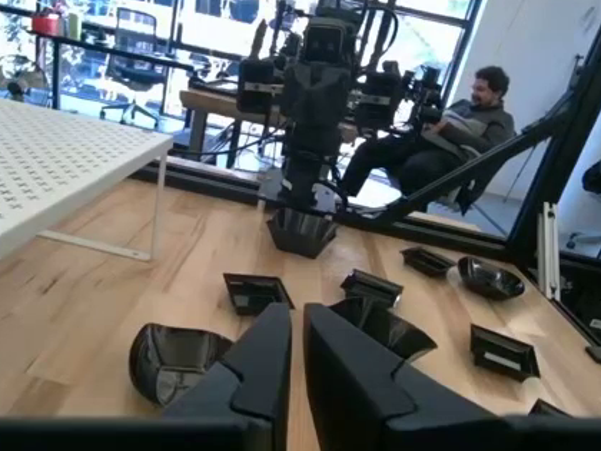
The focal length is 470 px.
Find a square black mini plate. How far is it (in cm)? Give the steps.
Pixel: (255, 291)
Endpoints: (229, 294), (288, 294)
Span in pixels = 288 − 229 = 59 px
Physical span ≈ 6.1 cm
Depth = focal length × physical span / span in pixels = 470 × 6.1 / 59 = 48.6 cm
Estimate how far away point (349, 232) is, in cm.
72.4
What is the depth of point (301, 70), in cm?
52.8
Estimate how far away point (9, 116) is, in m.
0.405
